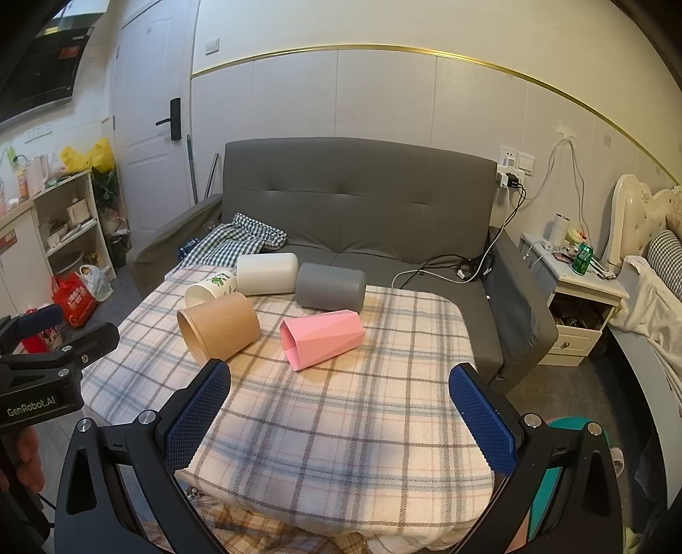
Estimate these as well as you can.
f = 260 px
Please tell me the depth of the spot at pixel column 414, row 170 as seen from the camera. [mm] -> 857 millimetres
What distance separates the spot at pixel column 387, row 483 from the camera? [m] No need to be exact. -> 0.20 metres
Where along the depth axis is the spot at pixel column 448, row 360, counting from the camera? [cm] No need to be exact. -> 34 centimetres
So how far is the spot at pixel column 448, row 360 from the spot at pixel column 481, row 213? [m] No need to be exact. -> 0.74 metres
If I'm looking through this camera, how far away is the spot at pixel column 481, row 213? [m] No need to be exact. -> 0.86 metres
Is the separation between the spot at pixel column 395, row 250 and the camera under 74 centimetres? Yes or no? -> no
